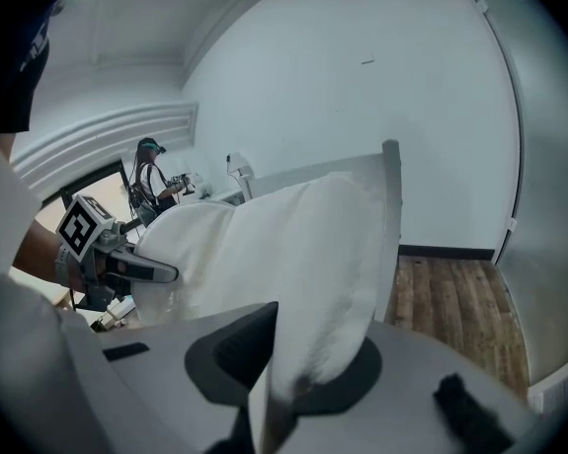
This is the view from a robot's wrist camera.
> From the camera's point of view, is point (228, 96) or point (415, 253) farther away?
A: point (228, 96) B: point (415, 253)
A
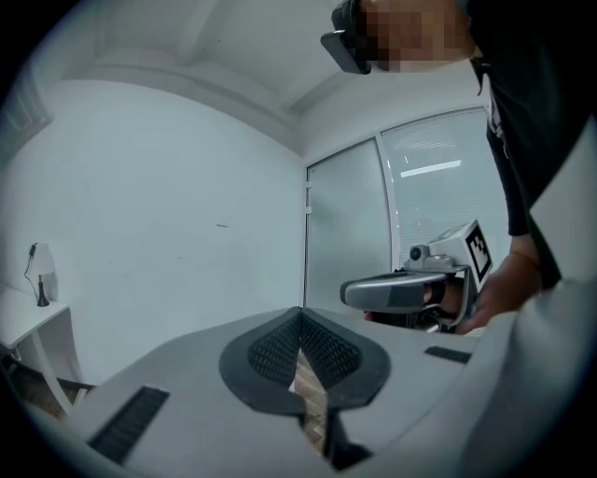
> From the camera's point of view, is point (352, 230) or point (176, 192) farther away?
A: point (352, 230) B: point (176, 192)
A
